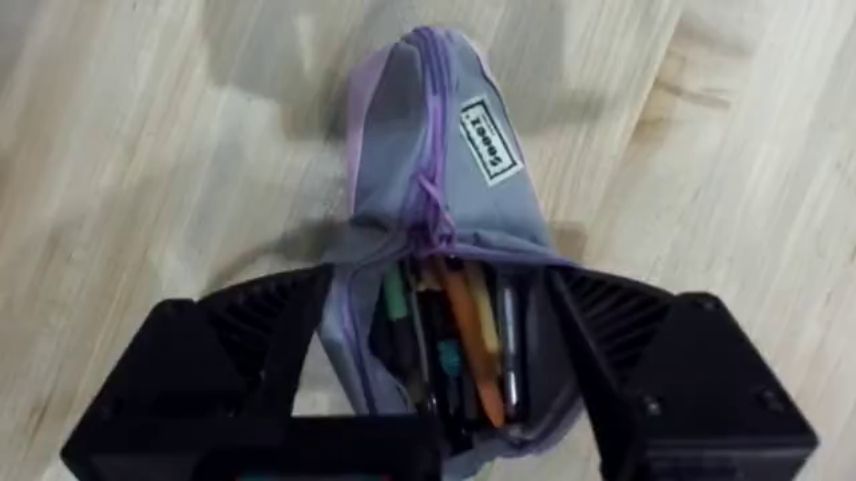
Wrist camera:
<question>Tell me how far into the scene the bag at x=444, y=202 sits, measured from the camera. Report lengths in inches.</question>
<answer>9</answer>
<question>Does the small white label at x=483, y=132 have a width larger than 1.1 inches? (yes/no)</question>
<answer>no</answer>
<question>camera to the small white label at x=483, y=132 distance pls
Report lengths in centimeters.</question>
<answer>23</answer>
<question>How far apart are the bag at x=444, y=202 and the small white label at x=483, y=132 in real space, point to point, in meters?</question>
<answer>0.04</answer>
